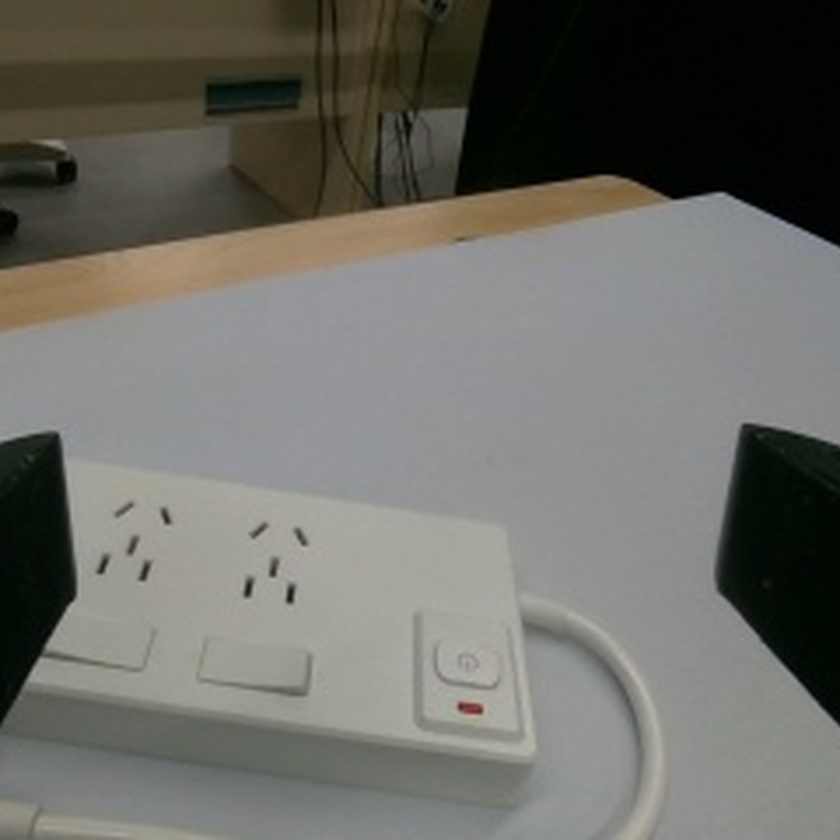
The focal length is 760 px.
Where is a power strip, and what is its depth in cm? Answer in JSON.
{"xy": [285, 638], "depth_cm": 21.4}
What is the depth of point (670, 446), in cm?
34.7
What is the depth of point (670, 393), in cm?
38.2
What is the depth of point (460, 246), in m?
0.49
